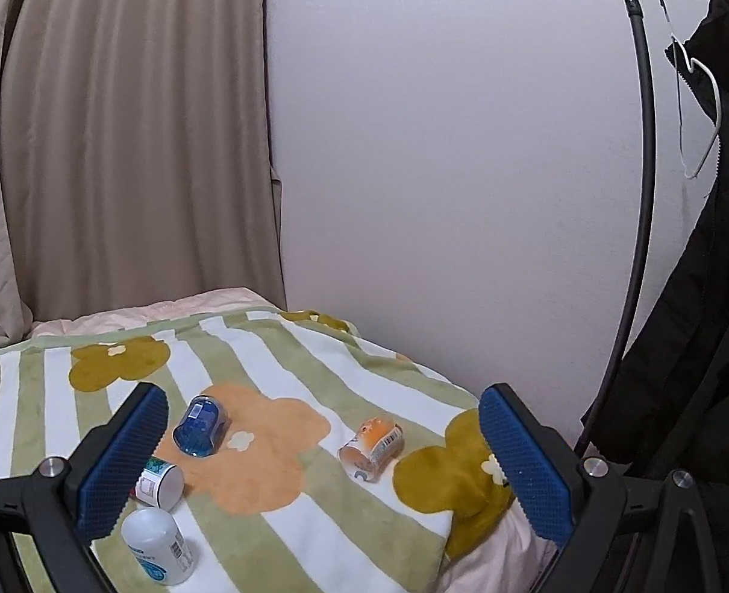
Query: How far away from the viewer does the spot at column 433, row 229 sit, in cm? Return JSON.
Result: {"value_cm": 81.0}
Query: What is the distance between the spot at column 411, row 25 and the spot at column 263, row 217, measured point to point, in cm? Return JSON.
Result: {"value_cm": 83.6}
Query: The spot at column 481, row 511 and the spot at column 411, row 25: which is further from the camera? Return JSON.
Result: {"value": "spot at column 411, row 25"}
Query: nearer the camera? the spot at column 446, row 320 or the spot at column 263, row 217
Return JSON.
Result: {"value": "spot at column 446, row 320"}
